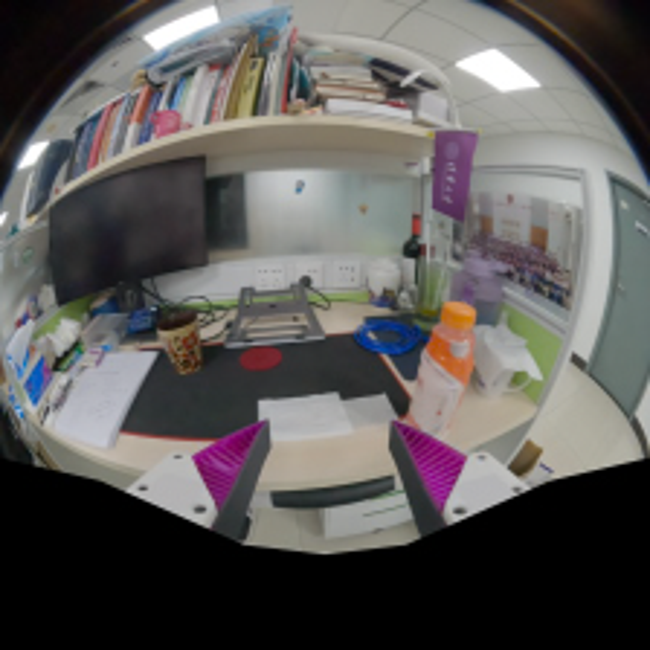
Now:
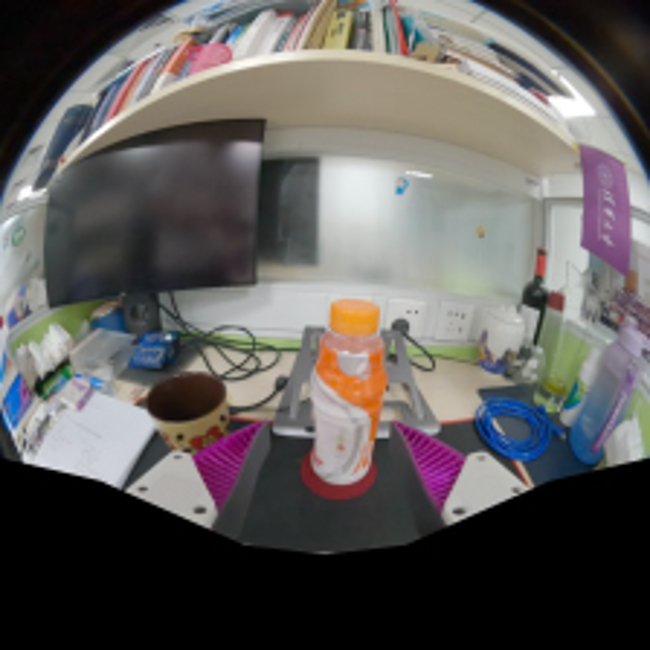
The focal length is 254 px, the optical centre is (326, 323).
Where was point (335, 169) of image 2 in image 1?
[255, 180]
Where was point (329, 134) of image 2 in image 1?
[249, 157]
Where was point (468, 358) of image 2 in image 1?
[362, 300]
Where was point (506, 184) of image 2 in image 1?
[386, 169]
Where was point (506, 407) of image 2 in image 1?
[383, 326]
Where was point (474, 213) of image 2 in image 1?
[357, 196]
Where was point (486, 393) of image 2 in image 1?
[370, 319]
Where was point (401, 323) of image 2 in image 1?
[305, 278]
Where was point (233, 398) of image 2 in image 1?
[200, 337]
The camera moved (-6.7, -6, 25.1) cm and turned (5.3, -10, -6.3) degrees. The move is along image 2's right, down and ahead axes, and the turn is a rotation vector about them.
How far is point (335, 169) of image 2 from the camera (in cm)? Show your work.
In image 1: (255, 180)
Lens distortion: too large to triangulate
Estimated depth ~ 42.5 cm
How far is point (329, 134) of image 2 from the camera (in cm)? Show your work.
In image 1: (249, 157)
Lens distortion: too large to triangulate
Estimated depth ~ 39.2 cm
